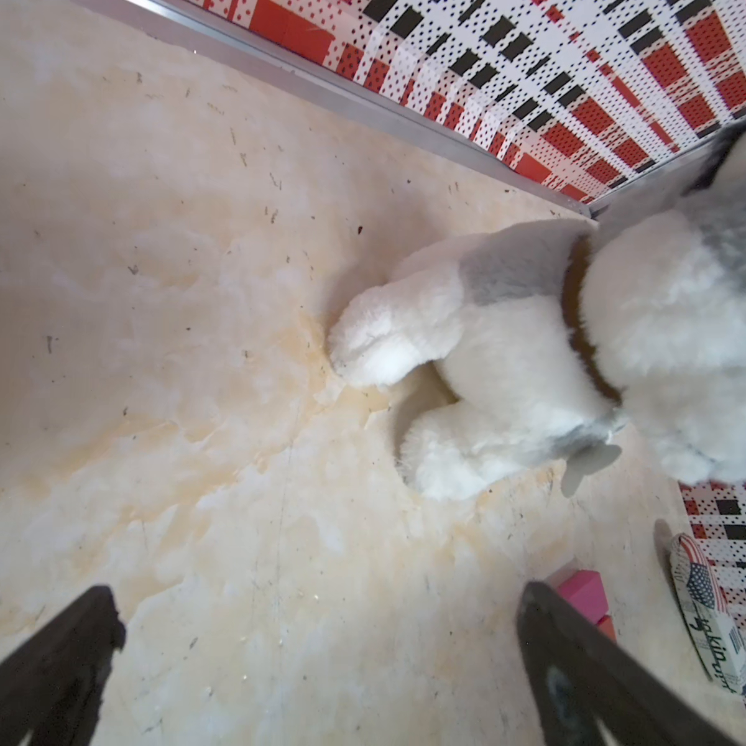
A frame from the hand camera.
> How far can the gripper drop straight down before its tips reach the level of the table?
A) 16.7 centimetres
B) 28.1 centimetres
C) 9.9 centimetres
C
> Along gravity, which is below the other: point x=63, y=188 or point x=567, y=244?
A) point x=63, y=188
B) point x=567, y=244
A
